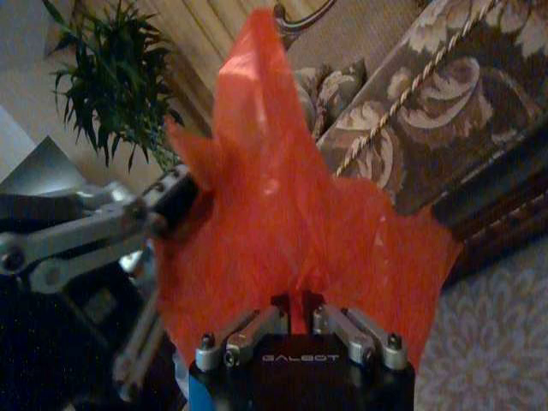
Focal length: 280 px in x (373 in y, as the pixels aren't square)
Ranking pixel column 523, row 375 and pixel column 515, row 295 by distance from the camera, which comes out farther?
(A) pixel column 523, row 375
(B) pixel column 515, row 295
(B)
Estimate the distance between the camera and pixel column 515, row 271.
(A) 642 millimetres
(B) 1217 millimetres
(A)
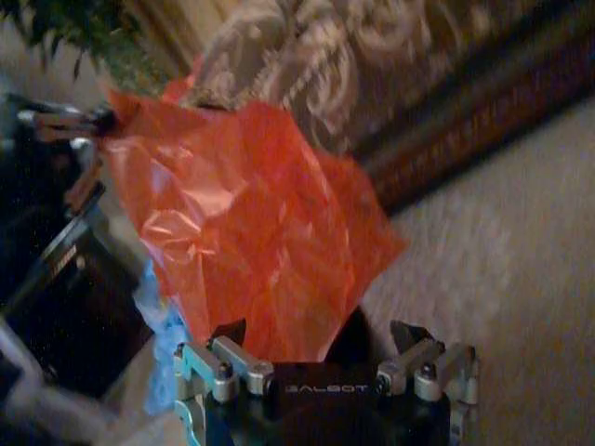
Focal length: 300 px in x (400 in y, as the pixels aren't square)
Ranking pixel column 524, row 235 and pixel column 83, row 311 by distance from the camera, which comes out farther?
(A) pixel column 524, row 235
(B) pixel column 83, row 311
(B)
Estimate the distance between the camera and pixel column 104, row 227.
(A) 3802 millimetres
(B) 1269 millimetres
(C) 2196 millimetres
(C)
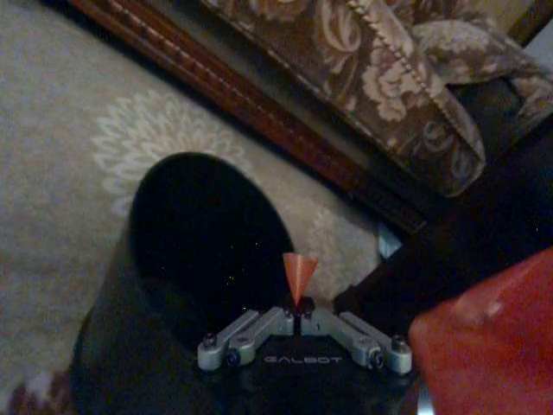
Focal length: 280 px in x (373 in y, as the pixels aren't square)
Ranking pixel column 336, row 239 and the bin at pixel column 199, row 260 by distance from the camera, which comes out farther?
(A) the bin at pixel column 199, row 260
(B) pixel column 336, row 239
(B)
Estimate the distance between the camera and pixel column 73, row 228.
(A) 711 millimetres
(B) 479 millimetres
(B)
